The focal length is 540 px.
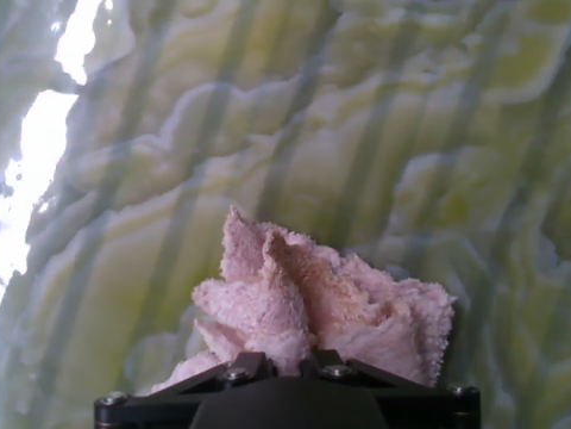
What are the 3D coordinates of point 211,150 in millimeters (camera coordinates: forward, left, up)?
(275, 38, 33)

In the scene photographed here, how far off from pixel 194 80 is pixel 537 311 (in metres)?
0.209

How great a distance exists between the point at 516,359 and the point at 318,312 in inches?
4.93

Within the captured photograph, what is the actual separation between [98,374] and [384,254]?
162 millimetres

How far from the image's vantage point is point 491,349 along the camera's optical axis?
10.76 inches

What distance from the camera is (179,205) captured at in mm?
278

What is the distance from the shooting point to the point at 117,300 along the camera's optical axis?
11.10 inches

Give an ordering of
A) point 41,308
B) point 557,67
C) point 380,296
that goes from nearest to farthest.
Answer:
point 380,296, point 557,67, point 41,308

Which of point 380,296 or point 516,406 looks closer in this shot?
point 380,296

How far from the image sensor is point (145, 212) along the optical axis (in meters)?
0.279

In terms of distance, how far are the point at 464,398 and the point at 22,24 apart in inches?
10.65

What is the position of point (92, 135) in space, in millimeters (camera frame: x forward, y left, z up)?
(277, 99, 40)

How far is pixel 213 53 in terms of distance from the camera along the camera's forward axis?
0.893 feet

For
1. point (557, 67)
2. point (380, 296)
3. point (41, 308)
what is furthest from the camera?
point (41, 308)

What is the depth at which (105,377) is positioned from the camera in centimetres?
28.4

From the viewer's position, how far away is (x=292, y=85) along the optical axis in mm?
271

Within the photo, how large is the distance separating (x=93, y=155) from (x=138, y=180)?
2.6 centimetres

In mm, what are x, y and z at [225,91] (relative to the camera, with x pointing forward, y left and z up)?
(273, 30, 63)

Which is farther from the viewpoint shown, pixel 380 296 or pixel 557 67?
pixel 557 67

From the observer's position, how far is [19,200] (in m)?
0.281

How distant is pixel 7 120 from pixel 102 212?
0.067 m

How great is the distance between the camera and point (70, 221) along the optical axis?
0.281m
